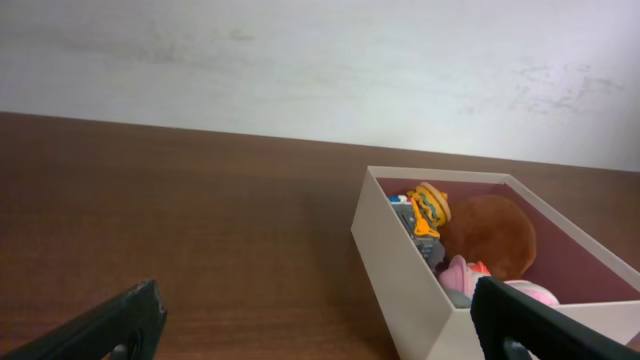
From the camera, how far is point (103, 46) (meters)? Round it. Looks like 0.50 meters.
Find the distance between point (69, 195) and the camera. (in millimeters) The camera is 378 millimeters from point (69, 195).
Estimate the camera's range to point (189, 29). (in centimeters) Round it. 51 centimeters, roughly.
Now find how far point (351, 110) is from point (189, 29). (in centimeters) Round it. About 30 centimeters apart.
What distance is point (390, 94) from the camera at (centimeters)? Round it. About 61 centimeters from the camera.
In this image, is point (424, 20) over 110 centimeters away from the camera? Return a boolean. False
